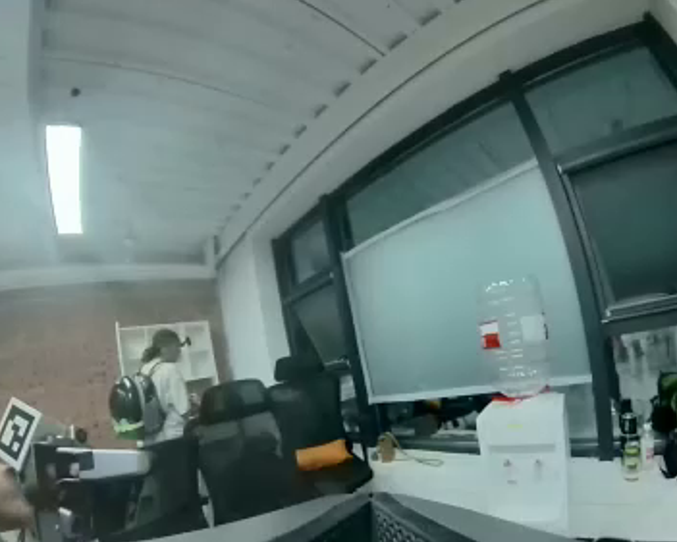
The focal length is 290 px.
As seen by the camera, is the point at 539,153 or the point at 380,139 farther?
the point at 380,139

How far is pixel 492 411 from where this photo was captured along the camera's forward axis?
2.814 ft

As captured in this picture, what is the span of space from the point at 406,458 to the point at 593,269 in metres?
1.606

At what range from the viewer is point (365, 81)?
6.087ft

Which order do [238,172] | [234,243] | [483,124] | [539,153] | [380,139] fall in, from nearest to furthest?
[539,153] < [483,124] < [380,139] < [238,172] < [234,243]

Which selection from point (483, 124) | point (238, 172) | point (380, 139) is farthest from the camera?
point (238, 172)

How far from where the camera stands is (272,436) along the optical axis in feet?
3.947

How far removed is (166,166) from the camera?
2246 millimetres

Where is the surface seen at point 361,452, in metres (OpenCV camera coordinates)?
(0.151, 1.380, 1.942)

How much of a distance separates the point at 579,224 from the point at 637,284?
0.416 m

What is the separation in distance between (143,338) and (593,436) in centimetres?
386.9

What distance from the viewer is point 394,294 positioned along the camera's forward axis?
208.8 centimetres

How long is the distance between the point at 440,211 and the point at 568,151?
0.834 meters

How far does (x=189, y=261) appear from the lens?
339.4 centimetres

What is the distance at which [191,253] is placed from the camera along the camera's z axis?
3483mm

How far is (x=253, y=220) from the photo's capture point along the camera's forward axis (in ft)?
9.697

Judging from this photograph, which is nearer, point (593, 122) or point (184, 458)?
point (184, 458)

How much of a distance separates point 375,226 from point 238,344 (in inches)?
78.84

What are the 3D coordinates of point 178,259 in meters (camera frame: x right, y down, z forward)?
(-1.873, -0.197, 3.350)

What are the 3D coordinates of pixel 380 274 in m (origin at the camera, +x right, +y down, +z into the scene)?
(0.315, 0.024, 2.195)

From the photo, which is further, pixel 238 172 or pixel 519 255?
pixel 238 172

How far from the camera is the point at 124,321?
9.050 feet

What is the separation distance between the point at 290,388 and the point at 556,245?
1.837 m
